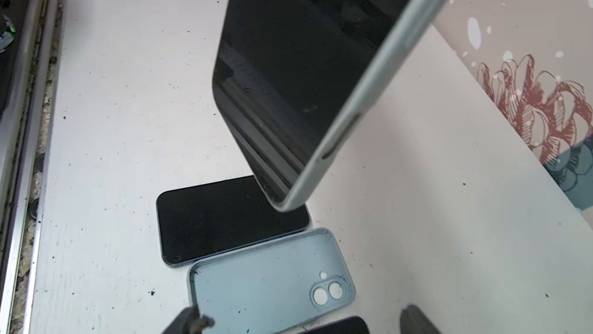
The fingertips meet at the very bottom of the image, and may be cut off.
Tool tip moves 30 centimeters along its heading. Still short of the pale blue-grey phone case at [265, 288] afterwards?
No.
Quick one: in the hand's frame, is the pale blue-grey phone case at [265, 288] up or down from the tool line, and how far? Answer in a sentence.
You'd move 15.0 centimeters down.
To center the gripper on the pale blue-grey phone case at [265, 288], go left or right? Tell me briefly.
Looks like left.
